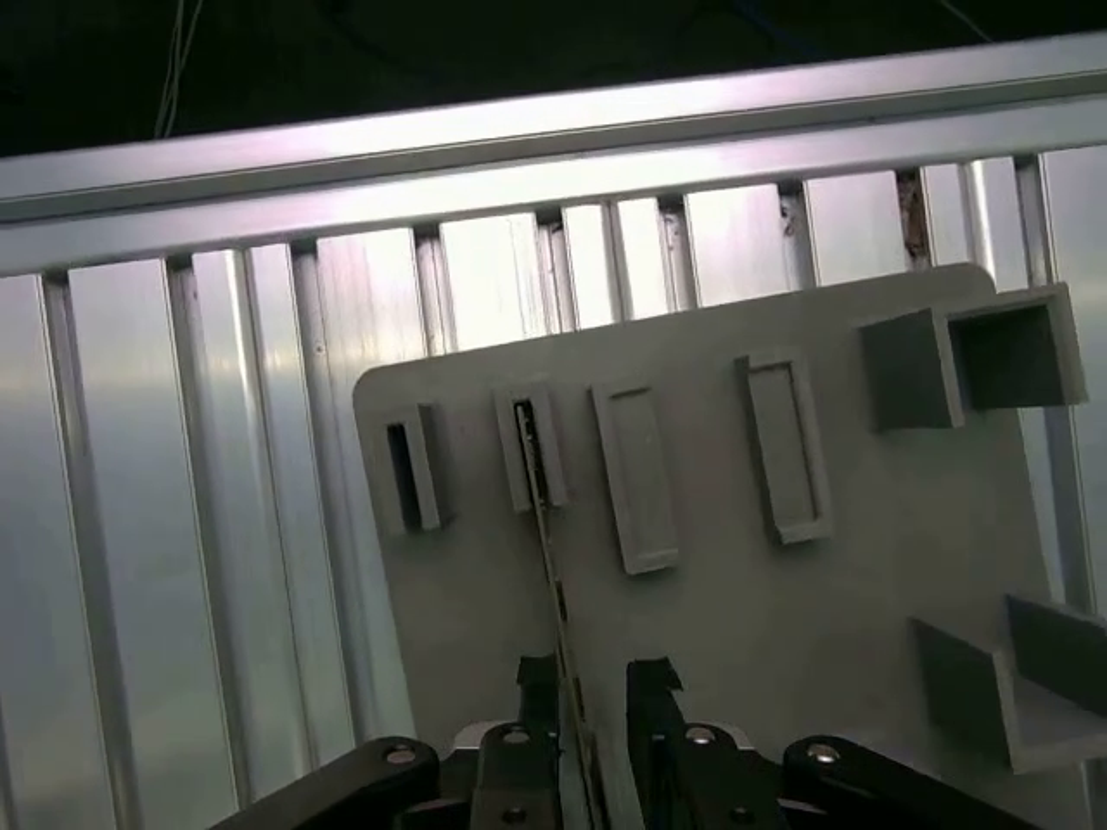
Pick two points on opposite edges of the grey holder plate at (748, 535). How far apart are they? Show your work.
Real size ≈ 20.4 cm
Opposite edges: (404, 654), (1036, 542)
Size in the image = sqrt((1036 - 404)^2 + (654 - 542)^2) = 642 px
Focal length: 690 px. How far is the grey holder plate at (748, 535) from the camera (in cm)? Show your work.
Depth = focal length * real size / size in the image = 690 * 20.4 / 642 = 21.9 cm
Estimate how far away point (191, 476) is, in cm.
21.9
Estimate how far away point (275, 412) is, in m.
0.22
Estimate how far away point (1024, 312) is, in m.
0.19
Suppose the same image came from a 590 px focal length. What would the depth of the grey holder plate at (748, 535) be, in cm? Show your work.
Depth = focal length * real size / size in the image = 590 * 20.4 / 642 = 18.7 cm
